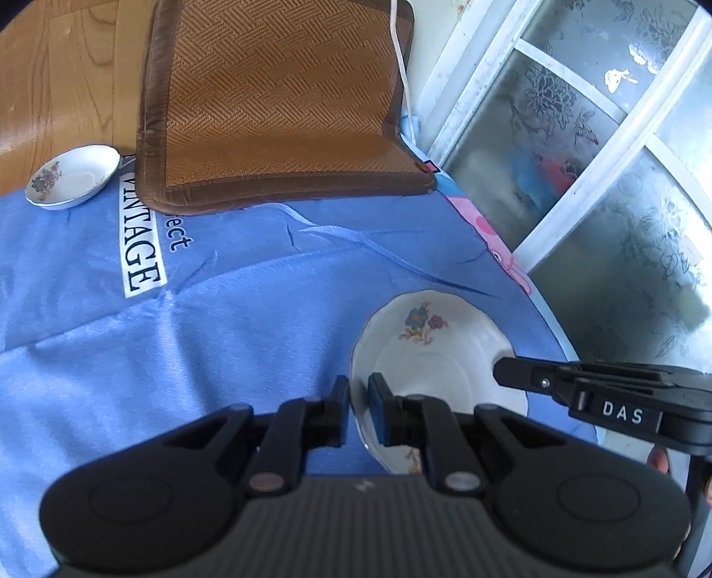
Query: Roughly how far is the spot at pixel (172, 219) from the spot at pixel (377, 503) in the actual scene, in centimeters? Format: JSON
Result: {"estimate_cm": 28.2}
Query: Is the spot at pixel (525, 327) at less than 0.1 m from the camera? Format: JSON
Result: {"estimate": false}
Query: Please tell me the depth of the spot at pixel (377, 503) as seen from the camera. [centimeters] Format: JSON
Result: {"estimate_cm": 5.5}
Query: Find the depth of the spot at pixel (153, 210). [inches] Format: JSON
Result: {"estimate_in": 9.8}
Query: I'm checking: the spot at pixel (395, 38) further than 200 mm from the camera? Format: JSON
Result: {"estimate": true}
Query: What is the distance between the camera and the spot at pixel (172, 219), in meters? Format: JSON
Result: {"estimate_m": 0.250}
